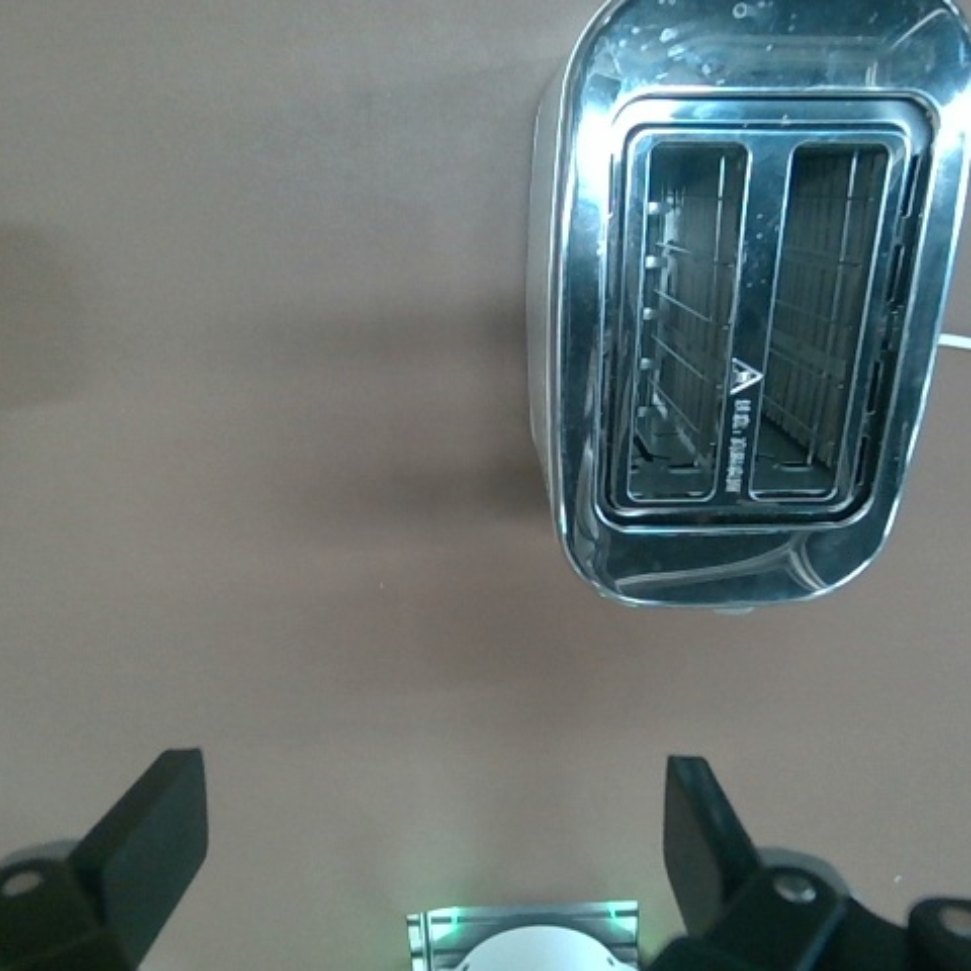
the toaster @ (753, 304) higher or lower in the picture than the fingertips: higher
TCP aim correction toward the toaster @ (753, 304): 4.5 inches right, 4.5 inches up
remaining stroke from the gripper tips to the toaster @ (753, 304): 6.1 inches
